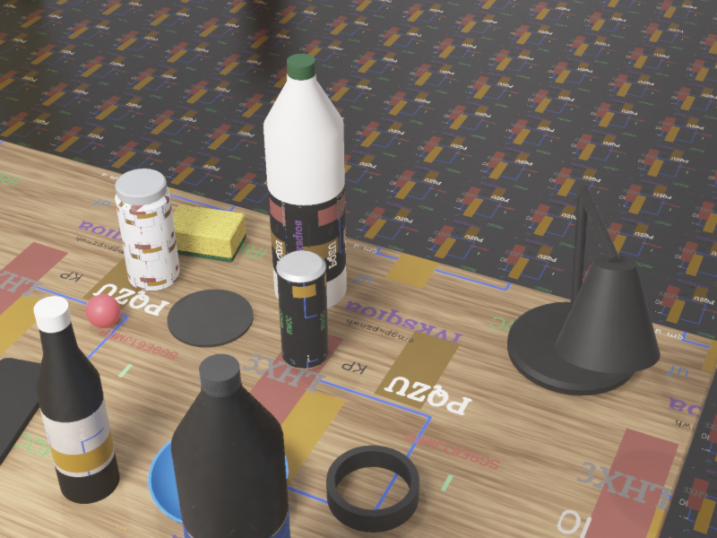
Operator: Work out how far the bottle at (73, 409) is from the can at (303, 309).
Robot: 0.28 metres
Operator: I'm trying to figure out if the can at (303, 309) or the sponge at (209, 232) is closer to the camera. Which?
Robot: the can
Operator: Which of these two is further from the camera: the bottle at (73, 409), pixel (705, 94)?
Robot: pixel (705, 94)
Operator: In this picture, how far from the camera is pixel (212, 193)?
Robot: 3.04 metres
Operator: Guess how far pixel (306, 409) is from the lens.
Robot: 1.26 metres
Operator: Say which is nearer to the lens: pixel (47, 199) or pixel (99, 481).
Robot: pixel (99, 481)
Operator: Compute the depth of pixel (285, 312) in camera coordinates.
Robot: 1.26 metres
